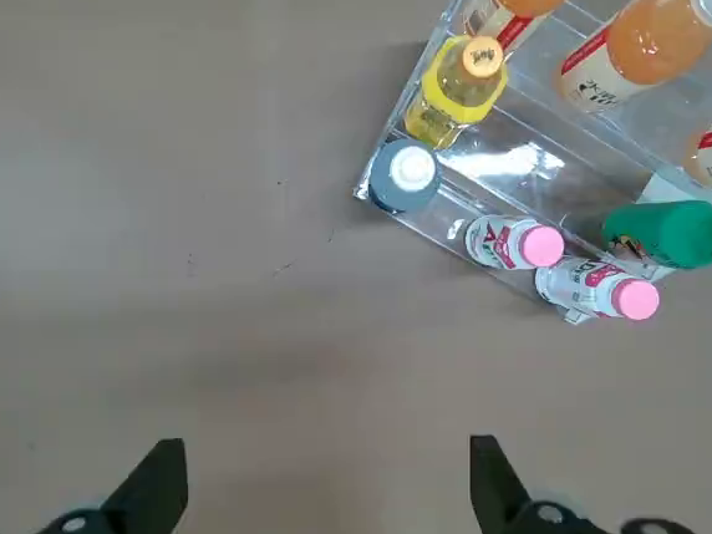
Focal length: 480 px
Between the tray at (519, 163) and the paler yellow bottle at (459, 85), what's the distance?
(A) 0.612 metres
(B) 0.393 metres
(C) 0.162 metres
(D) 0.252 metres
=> D
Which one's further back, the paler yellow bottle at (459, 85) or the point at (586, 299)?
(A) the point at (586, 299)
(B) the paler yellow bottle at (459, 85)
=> A
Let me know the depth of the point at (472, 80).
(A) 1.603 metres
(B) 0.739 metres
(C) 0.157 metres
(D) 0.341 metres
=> D
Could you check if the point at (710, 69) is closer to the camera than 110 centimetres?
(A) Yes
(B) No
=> A
